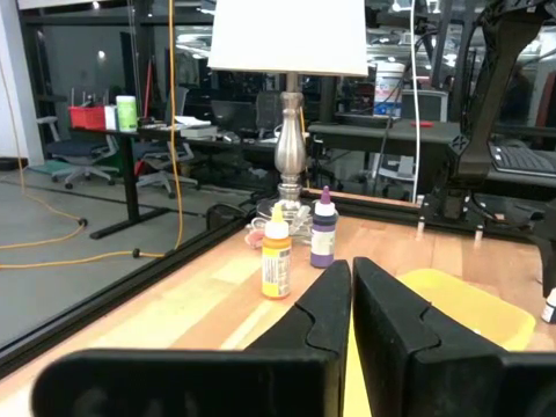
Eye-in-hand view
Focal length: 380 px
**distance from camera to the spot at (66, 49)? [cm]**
321.8 centimetres

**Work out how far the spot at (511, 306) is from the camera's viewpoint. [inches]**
12.9 inches

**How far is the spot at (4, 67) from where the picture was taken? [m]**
3.118 metres

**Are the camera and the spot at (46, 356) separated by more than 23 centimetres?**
yep

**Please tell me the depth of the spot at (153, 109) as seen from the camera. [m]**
2.792 metres

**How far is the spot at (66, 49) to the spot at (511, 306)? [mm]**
3733 millimetres

